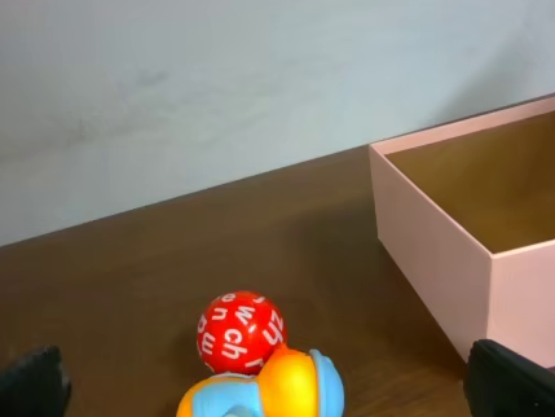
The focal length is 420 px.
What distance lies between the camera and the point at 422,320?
32.6cm

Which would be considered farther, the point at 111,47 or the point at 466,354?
the point at 111,47

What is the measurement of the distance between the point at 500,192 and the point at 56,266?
52.3cm

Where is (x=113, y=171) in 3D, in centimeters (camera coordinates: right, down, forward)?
(-23.8, -5.3, 60.4)

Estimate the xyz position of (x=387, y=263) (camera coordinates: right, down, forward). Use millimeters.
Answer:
(103, 52, 395)

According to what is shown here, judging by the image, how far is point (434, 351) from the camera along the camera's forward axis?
0.298 metres

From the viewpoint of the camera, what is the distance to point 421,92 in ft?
2.109

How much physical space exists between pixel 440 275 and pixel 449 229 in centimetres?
4.8

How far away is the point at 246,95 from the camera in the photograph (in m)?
0.593

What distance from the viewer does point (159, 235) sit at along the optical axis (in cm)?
54.2

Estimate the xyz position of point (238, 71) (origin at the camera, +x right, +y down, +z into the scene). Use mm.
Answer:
(-53, -187, 577)

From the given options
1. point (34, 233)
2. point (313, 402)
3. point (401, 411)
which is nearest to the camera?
point (313, 402)

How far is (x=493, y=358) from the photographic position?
3.37 inches

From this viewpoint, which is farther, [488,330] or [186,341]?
[186,341]

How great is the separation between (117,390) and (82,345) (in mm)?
80

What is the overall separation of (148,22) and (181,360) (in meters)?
0.416

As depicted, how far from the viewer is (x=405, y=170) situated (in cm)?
39.6

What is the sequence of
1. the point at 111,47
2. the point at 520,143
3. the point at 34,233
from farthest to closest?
1. the point at 34,233
2. the point at 111,47
3. the point at 520,143

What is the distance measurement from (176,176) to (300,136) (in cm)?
19.5

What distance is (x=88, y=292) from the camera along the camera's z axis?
461 mm

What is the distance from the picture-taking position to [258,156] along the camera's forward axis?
2.088 feet

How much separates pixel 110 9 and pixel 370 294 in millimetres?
457

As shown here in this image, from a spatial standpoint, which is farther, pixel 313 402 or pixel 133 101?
pixel 133 101
